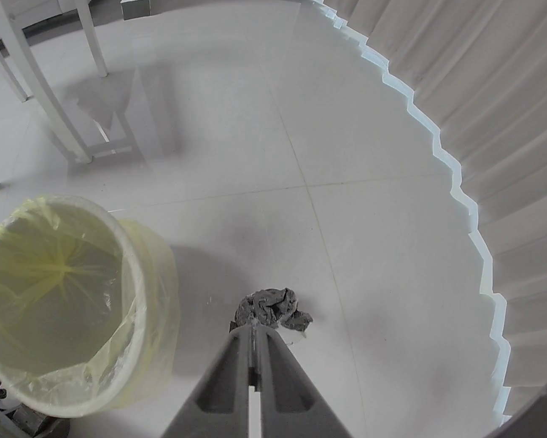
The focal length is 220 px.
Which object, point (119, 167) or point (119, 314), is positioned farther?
point (119, 167)

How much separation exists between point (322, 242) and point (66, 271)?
0.490 metres

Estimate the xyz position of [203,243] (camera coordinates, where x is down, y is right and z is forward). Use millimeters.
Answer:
(50, -142, 431)

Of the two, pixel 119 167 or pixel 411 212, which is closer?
pixel 119 167

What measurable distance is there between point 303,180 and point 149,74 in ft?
1.993

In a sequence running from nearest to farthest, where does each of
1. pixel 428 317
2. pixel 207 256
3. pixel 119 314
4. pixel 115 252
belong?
pixel 115 252
pixel 119 314
pixel 207 256
pixel 428 317

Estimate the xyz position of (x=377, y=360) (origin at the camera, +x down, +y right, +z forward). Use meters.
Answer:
(0.324, 0.248, 0.435)

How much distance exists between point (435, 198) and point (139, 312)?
870 millimetres

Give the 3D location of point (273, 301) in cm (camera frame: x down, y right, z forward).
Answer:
(10.1, 0.1, 26.0)

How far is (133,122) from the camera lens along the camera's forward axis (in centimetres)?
48.9

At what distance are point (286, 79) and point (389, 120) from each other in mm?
428

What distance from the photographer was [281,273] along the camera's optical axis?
1.479 feet

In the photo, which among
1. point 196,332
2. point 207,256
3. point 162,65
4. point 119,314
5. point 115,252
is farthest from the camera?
point 162,65

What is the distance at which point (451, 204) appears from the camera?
27.47 inches

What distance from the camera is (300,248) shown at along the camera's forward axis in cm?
48.2

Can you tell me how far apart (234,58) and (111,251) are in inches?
30.73

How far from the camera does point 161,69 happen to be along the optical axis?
58.4cm

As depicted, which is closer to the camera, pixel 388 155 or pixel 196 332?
pixel 196 332

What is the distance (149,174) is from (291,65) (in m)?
0.680

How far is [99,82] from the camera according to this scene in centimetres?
51.1

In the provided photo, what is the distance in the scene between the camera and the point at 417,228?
60.0 cm

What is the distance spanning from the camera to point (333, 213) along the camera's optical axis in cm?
53.6

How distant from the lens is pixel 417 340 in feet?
1.564
